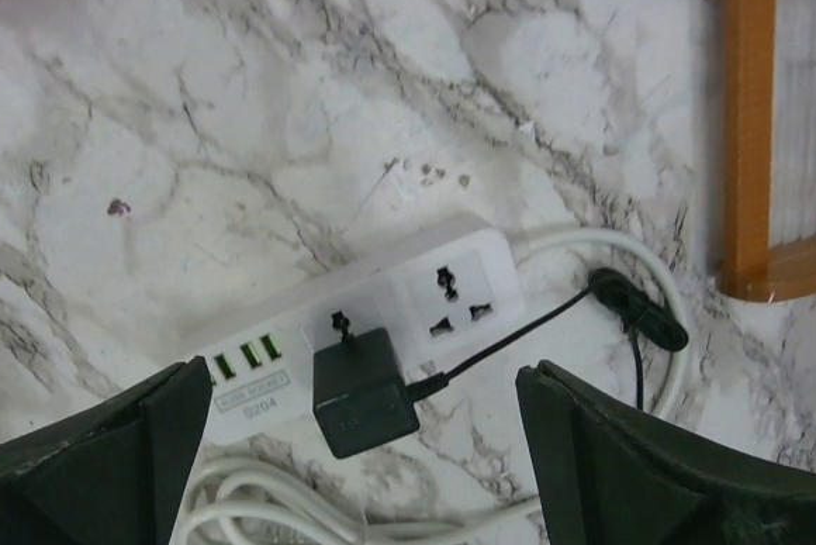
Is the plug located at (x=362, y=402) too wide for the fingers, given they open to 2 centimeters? Yes.
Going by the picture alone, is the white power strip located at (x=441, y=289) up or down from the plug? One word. Up.
